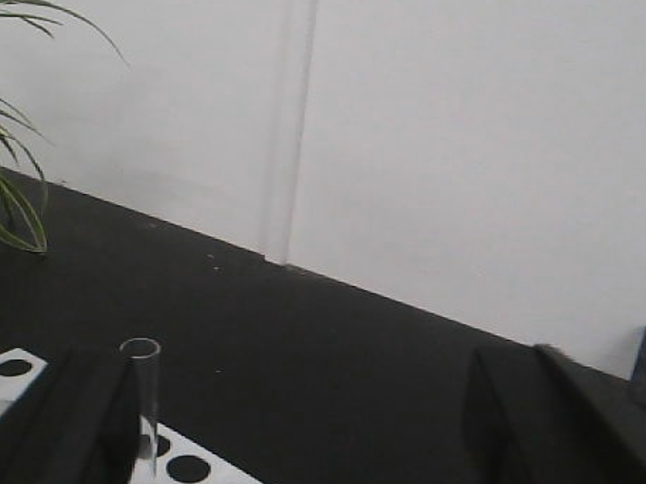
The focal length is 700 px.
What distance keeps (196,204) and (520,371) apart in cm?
89.9

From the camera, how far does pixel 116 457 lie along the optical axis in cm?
10.4

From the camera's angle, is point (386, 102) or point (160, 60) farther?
point (160, 60)

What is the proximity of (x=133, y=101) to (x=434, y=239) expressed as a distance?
0.479 meters

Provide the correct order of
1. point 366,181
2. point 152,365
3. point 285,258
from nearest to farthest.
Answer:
point 152,365 < point 366,181 < point 285,258

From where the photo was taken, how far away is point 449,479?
21.94 inches

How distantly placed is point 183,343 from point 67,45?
1.868ft

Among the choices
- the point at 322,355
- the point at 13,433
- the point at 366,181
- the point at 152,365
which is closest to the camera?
the point at 13,433

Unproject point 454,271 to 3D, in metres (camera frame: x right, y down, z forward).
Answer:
(0.152, 0.034, 0.824)

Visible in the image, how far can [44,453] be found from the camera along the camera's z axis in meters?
0.088

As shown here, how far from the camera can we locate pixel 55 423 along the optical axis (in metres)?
0.094

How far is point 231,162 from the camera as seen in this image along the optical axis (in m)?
0.935

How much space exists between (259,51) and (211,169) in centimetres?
17.9

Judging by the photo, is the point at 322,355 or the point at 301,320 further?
the point at 301,320

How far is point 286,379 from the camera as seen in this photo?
0.657 m

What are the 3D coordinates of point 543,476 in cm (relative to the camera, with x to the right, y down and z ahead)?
(2.6, 2.8, 8.6)

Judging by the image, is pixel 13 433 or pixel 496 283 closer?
pixel 13 433

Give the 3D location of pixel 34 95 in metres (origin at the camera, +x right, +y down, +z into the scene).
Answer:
(-0.455, -0.231, 1.081)

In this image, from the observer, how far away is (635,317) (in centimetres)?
74.2

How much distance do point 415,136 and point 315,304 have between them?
0.749 feet

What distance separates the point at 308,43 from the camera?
83.7 centimetres

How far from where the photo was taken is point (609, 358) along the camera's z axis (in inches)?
30.11

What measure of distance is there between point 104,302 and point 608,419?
27.99 inches
